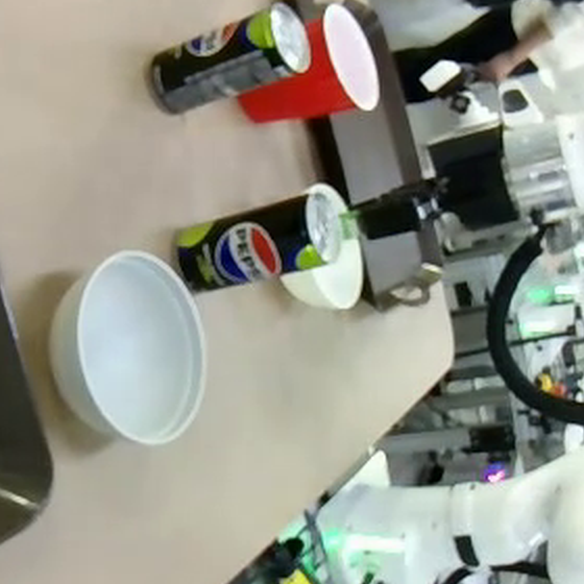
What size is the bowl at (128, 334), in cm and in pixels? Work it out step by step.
Real size ~ 11.3 cm
Opposite edges: (127, 251), (127, 436)
Apparent size = 436 - 251 = 185 px
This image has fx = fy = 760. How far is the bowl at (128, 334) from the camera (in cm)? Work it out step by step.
Depth = focal length * real size / apparent size = 760 * 11.3 / 185 = 46.4 cm
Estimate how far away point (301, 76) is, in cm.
58.4
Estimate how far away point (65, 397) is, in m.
0.426
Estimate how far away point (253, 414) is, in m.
0.604
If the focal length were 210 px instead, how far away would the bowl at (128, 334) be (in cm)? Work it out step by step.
Depth = focal length * real size / apparent size = 210 * 11.3 / 185 = 12.8 cm
